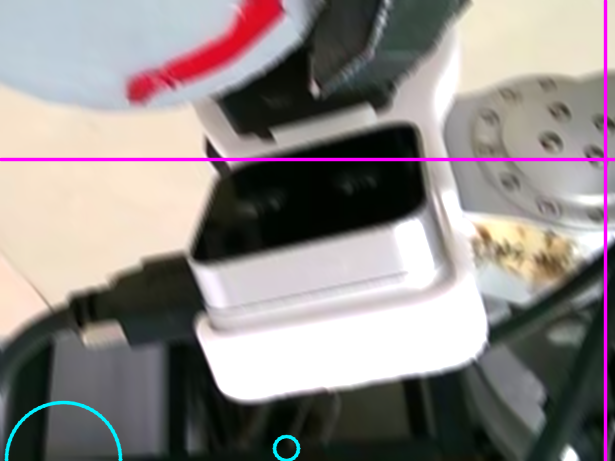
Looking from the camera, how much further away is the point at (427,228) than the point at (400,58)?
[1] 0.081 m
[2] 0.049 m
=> [2] 0.049 m
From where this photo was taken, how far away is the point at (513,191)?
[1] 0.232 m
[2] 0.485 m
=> [1] 0.232 m
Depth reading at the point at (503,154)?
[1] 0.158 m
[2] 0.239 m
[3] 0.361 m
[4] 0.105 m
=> [2] 0.239 m
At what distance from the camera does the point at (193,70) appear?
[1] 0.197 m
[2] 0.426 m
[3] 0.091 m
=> [3] 0.091 m
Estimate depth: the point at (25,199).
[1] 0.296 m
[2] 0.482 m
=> [2] 0.482 m
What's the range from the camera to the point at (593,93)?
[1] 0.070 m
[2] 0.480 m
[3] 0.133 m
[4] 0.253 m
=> [4] 0.253 m
